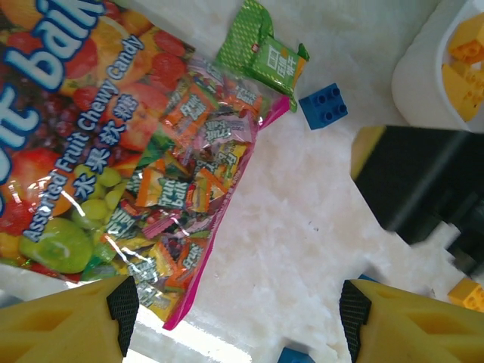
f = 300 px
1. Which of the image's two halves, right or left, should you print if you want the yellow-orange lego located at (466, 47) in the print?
Right
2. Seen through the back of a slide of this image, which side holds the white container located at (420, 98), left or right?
Left
